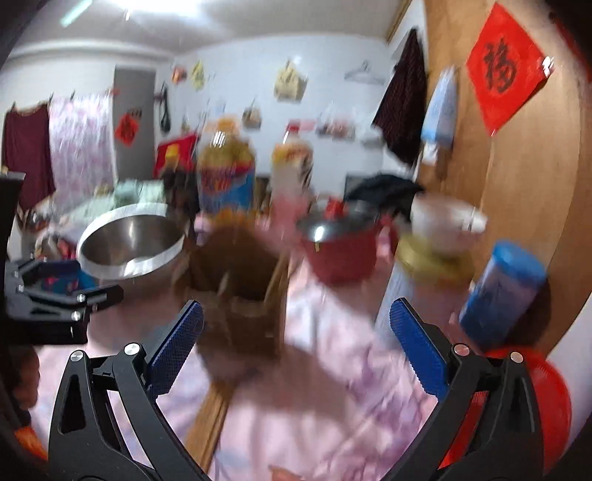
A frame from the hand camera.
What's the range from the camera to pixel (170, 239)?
Roughly 0.50 m.
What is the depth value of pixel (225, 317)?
Roughly 0.27 m.
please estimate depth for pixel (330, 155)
Roughly 2.40 m.
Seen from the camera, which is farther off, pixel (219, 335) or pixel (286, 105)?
Pixel (286, 105).
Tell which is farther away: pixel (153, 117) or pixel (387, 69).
Pixel (153, 117).
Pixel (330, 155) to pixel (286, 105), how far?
Roughly 0.76 m.
